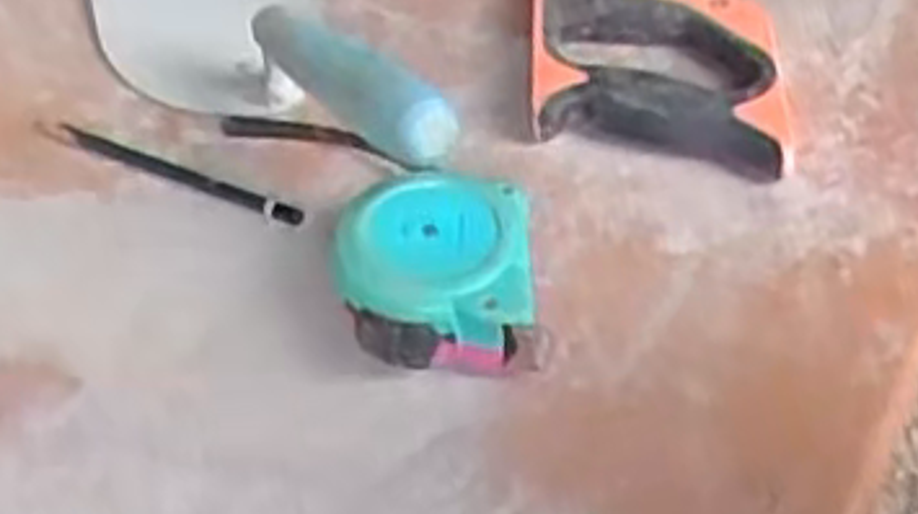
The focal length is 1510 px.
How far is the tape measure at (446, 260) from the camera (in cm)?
57.5
